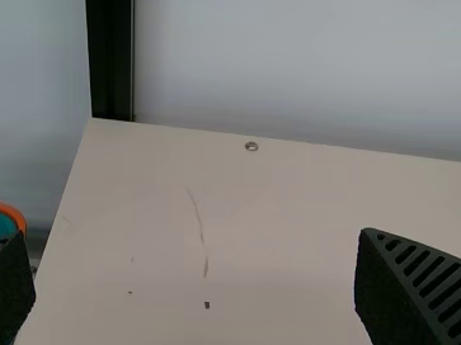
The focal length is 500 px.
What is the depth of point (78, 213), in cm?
41.7
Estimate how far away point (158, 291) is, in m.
0.375
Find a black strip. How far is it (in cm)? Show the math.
Position in the image: (107, 61)
Edge pixels: (88, 31), (132, 31)
Size in the image = 132 − 88 = 44 px
True size ≈ 4.0 cm
Distance = focal length × true size / size in the image = 500 × 4.0 / 44 = 45.5 cm
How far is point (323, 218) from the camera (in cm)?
45.7
